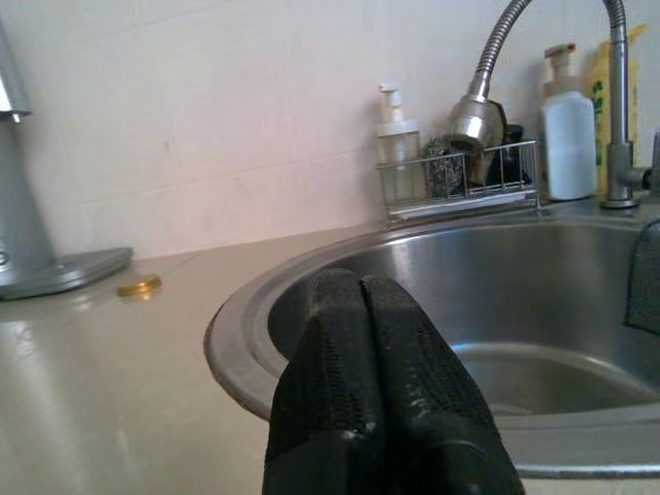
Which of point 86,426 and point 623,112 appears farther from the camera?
point 623,112

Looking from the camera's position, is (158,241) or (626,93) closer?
(626,93)

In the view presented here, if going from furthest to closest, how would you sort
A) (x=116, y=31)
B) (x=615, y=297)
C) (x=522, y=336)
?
(x=116, y=31), (x=522, y=336), (x=615, y=297)

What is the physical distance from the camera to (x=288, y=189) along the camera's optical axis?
2.039 feet

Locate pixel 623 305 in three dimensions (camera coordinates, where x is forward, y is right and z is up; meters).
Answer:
(0.407, 0.284, -0.057)

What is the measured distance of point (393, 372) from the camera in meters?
0.063

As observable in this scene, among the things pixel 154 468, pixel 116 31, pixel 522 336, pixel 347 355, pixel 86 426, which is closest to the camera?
pixel 347 355

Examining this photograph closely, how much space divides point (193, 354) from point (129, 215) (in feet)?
1.500

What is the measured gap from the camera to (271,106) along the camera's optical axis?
1.955 feet

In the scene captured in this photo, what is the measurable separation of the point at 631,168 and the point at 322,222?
1.265 ft

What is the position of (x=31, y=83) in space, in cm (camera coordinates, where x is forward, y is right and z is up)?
(62.1, -45.1, 24.7)

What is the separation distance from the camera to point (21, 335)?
1.292 ft

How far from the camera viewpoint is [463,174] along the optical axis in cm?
52.6

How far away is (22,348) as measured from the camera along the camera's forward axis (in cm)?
36.0

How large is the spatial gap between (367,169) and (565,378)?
35.7 cm

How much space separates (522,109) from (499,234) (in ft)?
0.600

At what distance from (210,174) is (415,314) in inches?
23.70

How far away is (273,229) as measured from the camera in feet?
2.095

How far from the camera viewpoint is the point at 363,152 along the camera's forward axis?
1.949 feet

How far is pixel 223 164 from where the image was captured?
2.046 ft

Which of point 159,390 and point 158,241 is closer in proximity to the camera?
point 159,390

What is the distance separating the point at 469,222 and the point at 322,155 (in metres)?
0.228

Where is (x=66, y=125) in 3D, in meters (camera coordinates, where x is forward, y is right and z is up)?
(0.633, -0.407, 0.187)
